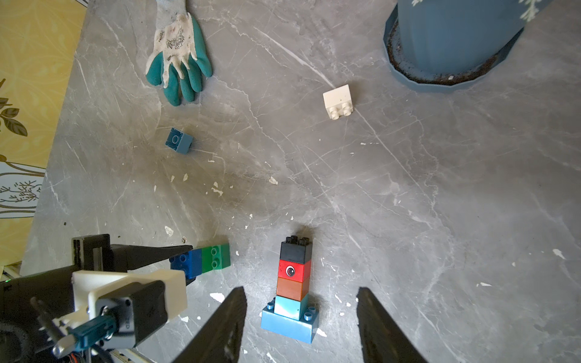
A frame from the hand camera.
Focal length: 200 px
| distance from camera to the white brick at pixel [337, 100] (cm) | 25.0 |
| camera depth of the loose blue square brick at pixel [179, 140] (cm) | 34.3 |
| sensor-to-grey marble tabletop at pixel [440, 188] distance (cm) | 23.4 |
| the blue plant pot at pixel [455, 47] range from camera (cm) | 19.1 |
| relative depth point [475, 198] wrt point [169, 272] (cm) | 8.0 |
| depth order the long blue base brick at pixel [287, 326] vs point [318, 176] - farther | point [318, 176] |
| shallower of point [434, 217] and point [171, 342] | point [434, 217] |
